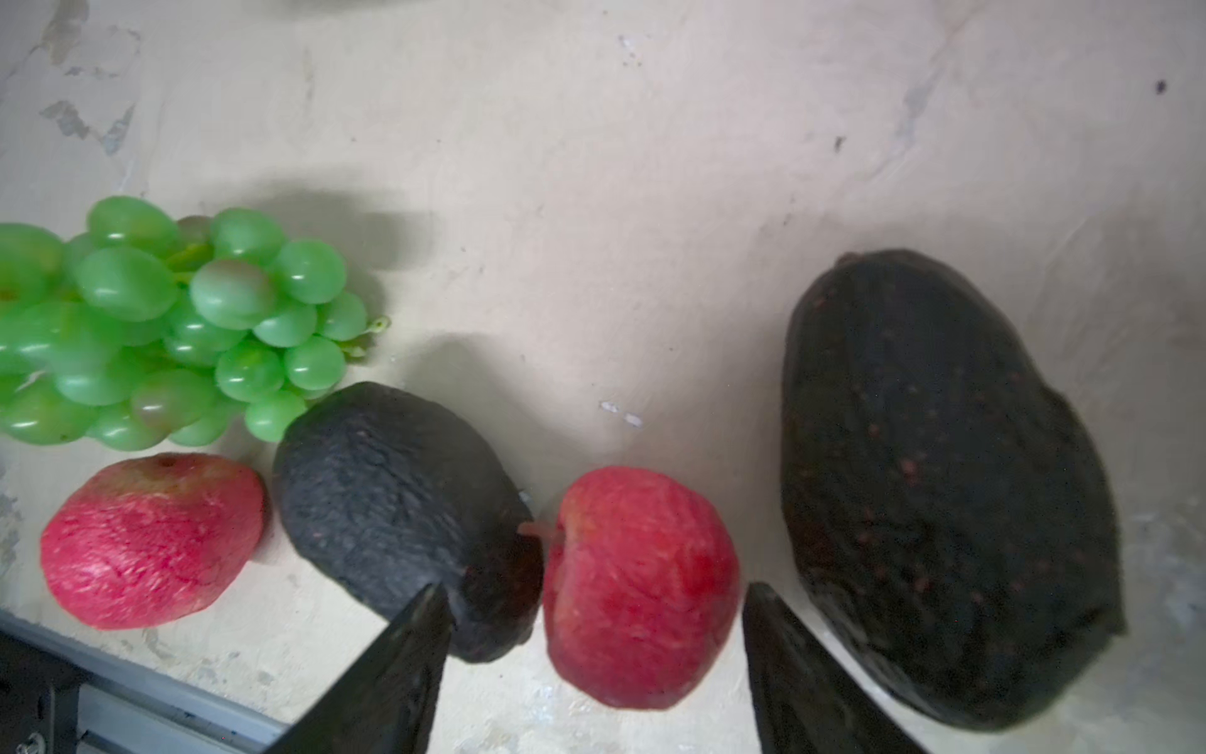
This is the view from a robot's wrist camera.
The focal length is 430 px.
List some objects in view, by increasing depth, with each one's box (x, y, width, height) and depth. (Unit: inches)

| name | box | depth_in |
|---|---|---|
| dark avocado | [781, 250, 344, 480] | 2.8 |
| red apple | [543, 467, 198, 242] | 3.7 |
| dark avocado | [272, 382, 271, 280] | 4.4 |
| green grape bunch | [0, 196, 388, 256] | 4.9 |
| red apple | [41, 453, 223, 177] | 5.7 |

